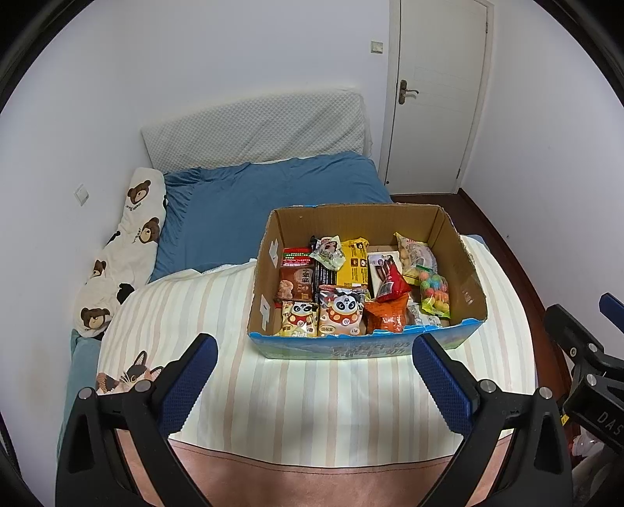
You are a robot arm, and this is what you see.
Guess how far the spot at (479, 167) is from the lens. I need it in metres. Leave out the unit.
1.294
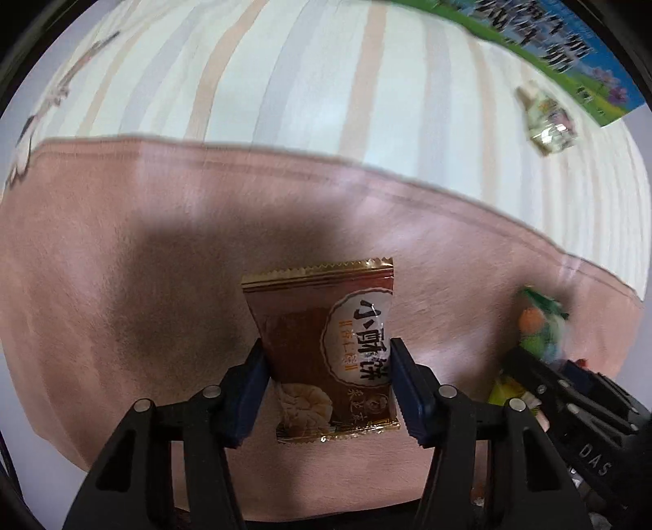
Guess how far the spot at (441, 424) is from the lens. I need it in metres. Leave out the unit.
0.062
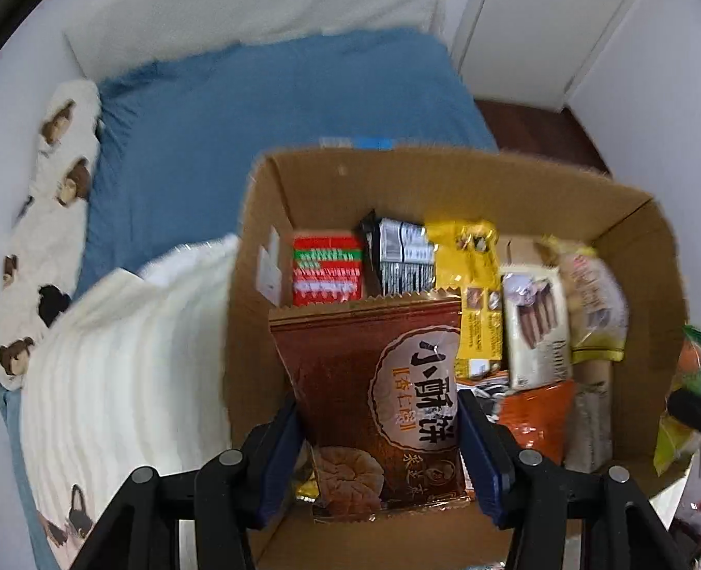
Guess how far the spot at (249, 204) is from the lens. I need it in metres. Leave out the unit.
0.161
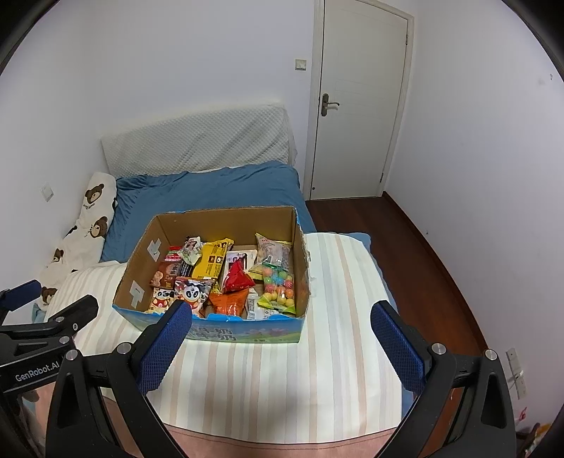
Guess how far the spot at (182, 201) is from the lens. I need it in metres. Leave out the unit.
1.163
